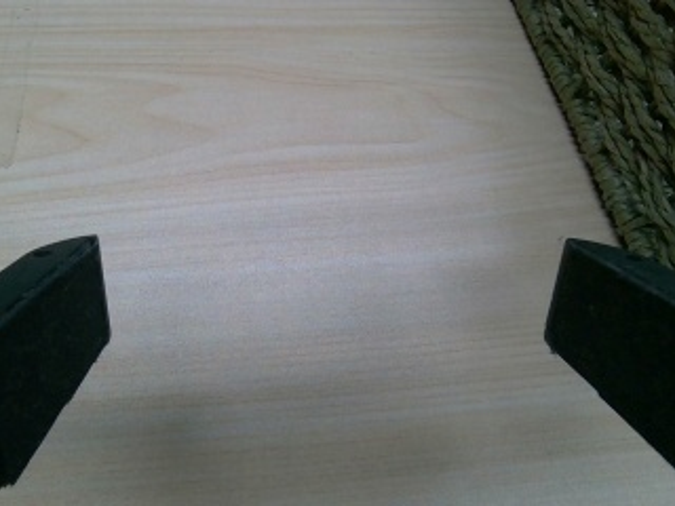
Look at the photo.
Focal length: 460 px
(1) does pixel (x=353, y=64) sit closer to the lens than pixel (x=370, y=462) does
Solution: No.
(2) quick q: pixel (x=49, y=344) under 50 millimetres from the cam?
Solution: No.
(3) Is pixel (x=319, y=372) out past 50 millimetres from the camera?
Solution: Yes.
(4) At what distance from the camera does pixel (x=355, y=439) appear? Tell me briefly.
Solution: 123 millimetres.
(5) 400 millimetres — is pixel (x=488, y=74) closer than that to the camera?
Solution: Yes.
